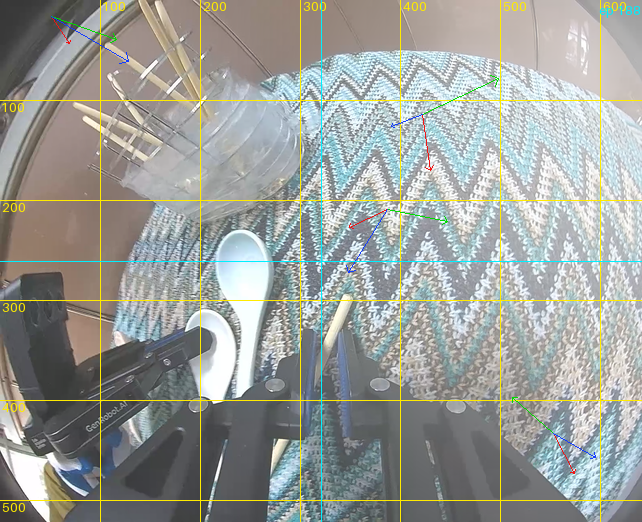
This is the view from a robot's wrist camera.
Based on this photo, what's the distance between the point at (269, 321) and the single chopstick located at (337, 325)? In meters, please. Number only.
0.049

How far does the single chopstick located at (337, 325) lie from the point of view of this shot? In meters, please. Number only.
0.125

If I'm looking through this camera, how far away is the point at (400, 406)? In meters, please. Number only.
0.068

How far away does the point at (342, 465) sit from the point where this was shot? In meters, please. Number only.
0.102

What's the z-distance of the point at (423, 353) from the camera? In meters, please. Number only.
0.105

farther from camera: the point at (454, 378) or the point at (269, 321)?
point at (269, 321)

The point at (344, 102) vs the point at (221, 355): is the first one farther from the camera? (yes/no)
yes

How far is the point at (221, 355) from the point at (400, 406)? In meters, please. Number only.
0.132

